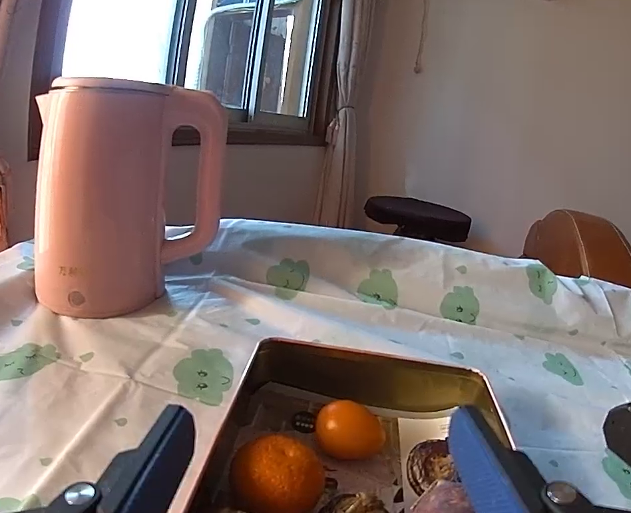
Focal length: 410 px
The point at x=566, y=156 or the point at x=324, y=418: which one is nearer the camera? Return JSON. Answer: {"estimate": "point at x=324, y=418"}
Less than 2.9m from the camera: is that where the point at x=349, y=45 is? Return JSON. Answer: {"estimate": true}
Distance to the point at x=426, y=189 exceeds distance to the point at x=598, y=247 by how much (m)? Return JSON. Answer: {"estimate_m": 1.33}
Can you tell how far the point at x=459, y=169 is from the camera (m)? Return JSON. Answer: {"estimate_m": 2.43}
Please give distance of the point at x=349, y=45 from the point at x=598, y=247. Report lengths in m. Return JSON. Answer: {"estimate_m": 1.70}
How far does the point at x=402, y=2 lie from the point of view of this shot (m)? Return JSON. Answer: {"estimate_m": 2.30}
